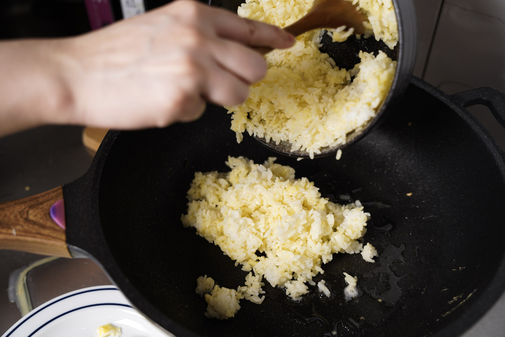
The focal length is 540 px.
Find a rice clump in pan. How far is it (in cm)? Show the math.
Position in the image: (269, 230)
Opposite edges: (181, 219), (372, 246)
Span in pixels = √((372 − 181)² + (246 − 219)²) = 193 px
True span ≈ 14.0 cm
Depth = focal length × true span ÷ span in pixels = 540 × 14.0 ÷ 193 = 39.2 cm
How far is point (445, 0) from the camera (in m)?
0.450
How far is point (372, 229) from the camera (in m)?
0.411
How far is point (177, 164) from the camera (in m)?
0.437
